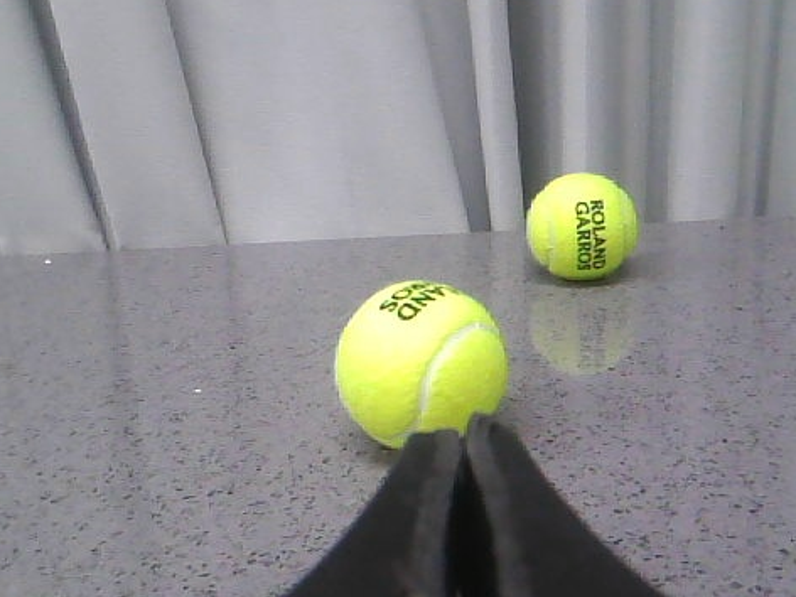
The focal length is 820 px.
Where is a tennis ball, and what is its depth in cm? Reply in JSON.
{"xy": [419, 354], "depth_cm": 30.0}
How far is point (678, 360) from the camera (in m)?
0.40
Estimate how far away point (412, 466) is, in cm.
10.5
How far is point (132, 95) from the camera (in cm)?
62.3
